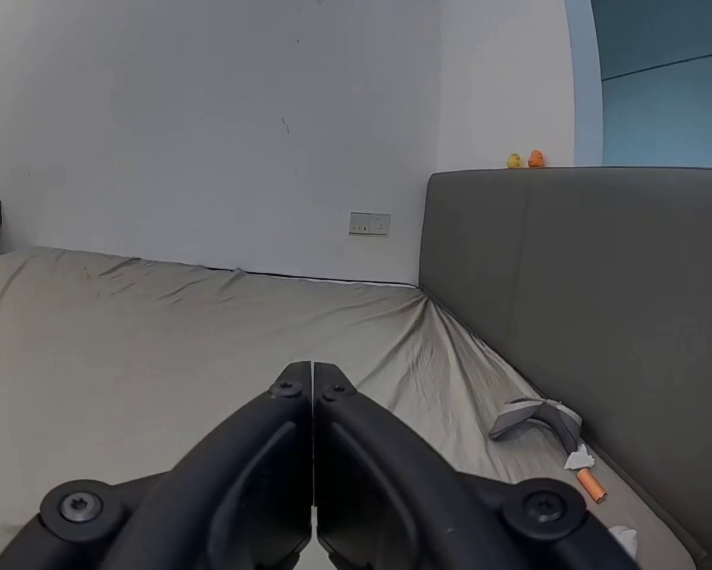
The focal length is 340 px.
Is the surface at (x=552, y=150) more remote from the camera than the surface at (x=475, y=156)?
no
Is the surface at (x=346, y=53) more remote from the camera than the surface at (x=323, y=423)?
yes
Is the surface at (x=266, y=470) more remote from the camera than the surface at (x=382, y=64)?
no
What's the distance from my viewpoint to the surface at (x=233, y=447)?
6.6 centimeters
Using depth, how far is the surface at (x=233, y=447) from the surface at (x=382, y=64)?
154.6 centimeters
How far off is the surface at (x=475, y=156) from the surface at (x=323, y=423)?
118.8 centimeters
